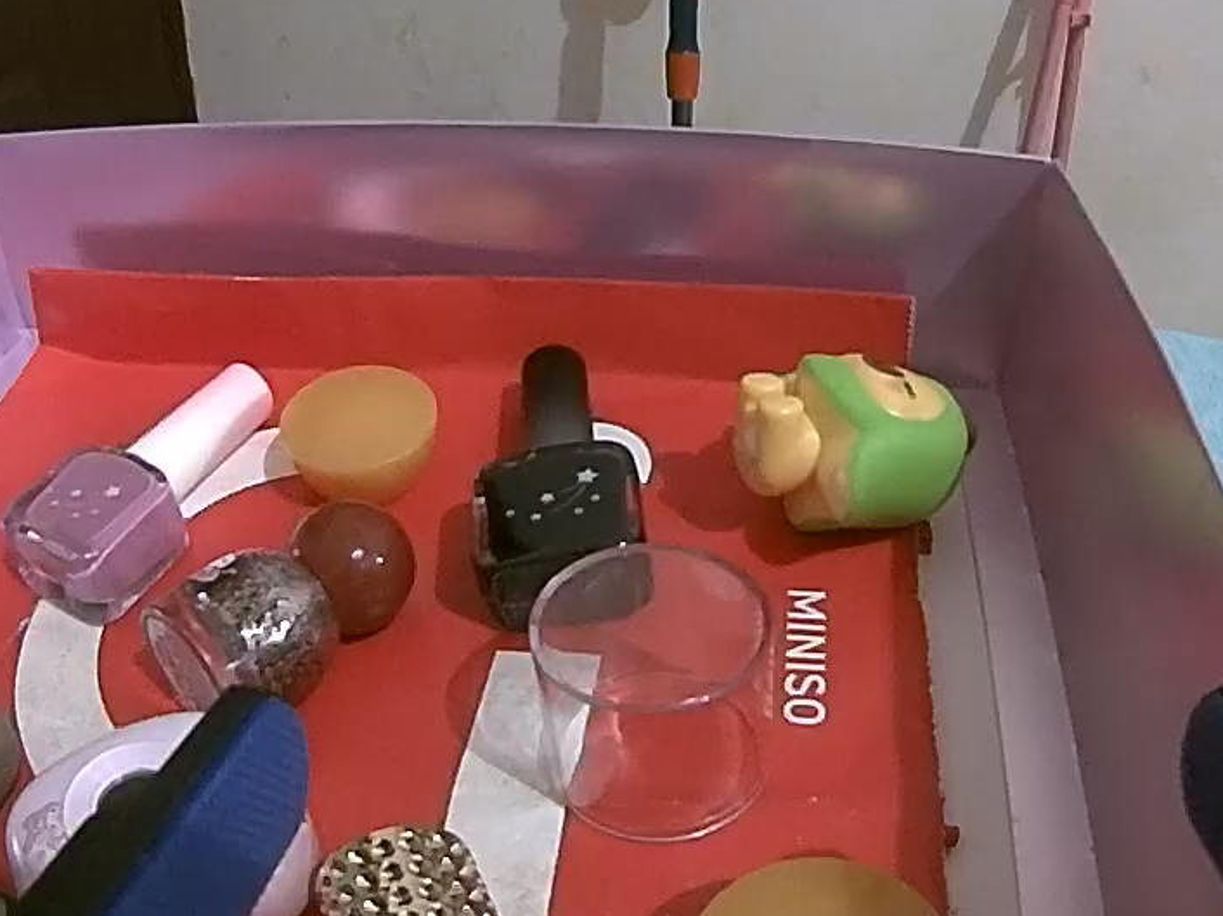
If this photo were mirrored horizontally, which would appear on the left, the green-and-yellow toy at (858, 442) or the black bottle at (550, 504)? The green-and-yellow toy
Trimming one side off the image so that the green-and-yellow toy stays in, which side goes, the left or right? Left
